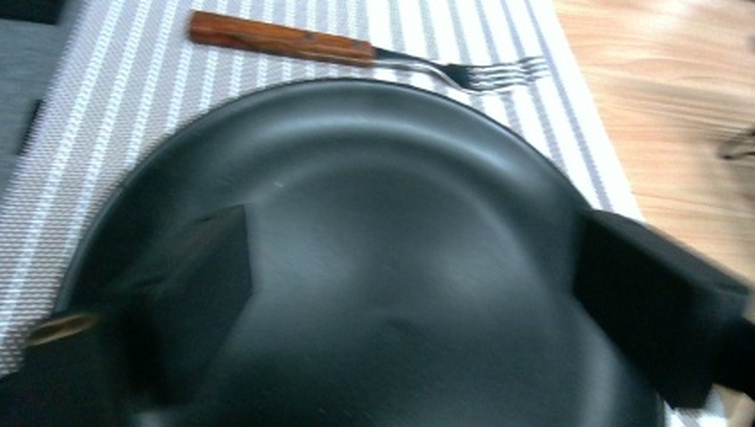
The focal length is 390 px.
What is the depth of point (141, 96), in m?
0.18
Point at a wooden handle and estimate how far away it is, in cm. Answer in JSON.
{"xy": [218, 31], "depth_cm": 20.3}
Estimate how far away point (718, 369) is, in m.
0.06
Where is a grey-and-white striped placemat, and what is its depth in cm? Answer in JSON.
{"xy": [139, 80], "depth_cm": 18.7}
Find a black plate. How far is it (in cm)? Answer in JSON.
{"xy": [412, 324], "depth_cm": 15.6}
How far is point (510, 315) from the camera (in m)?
0.17
